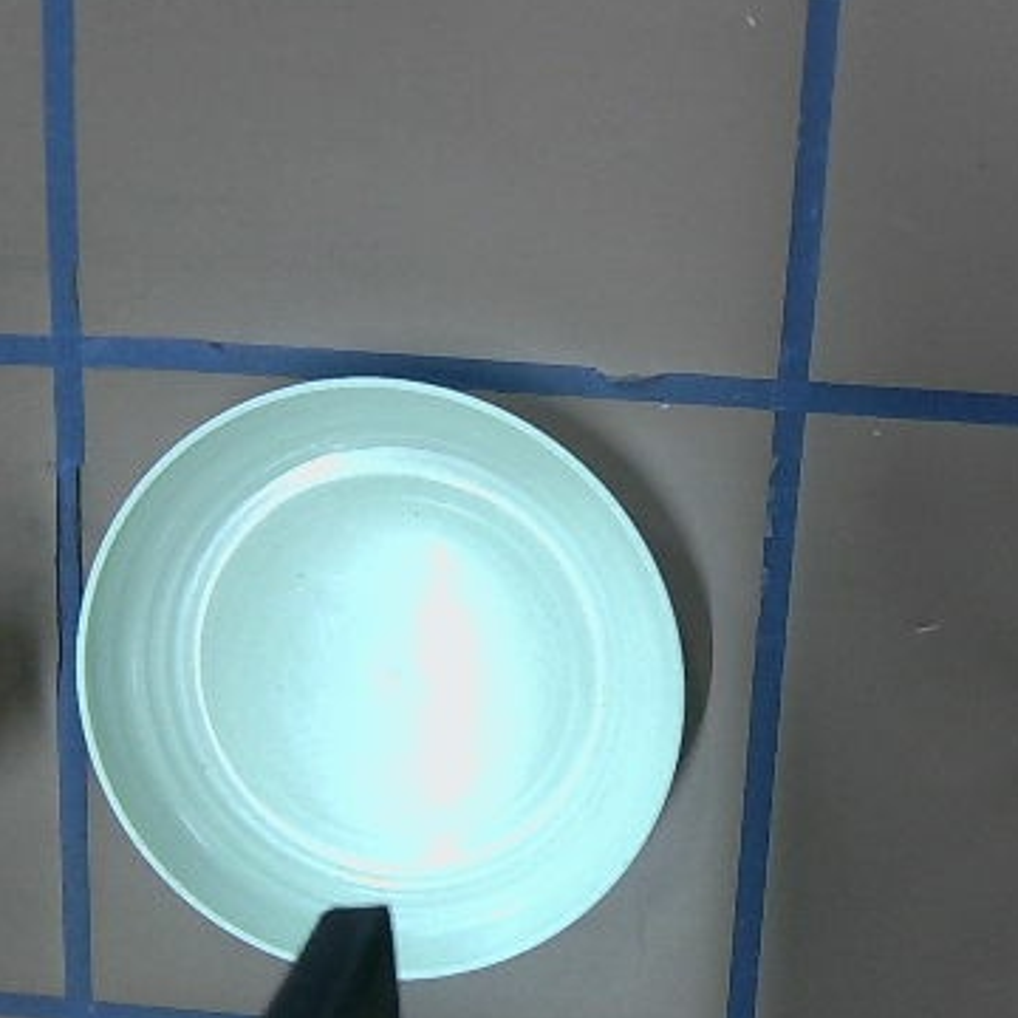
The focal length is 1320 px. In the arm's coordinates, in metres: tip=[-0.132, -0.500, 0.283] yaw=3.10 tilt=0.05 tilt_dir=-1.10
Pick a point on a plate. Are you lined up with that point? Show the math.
Plate: at (380, 674)
Where the gripper would land: (772, 592)
Gap right in the picture ≈ -0.131 m
Gap up in the picture ≈ -0.024 m
Picture right, in the arm's axes = (cos(yaw), sin(yaw)) = (cos(3.10), sin(3.10)) = (-0.999, 0.042)
Picture up, in the arm's axes = (-sin(yaw), cos(yaw)) = (-0.042, -0.999)
Move = gap right × picture right + gap up × picture up = -0.131 × (-0.999, 0.042) + (-0.024) × (-0.042, -0.999) = (0.132, 0.018) m
Goal = tip + move = (-0.132, -0.500) + (0.132, 0.018) = (0.000, -0.482) m
Length of the move = √(0.132² + 0.018²) = 0.133 m
Lined up (within 0.02 m)? 0.133 ≥ 0.02, so no
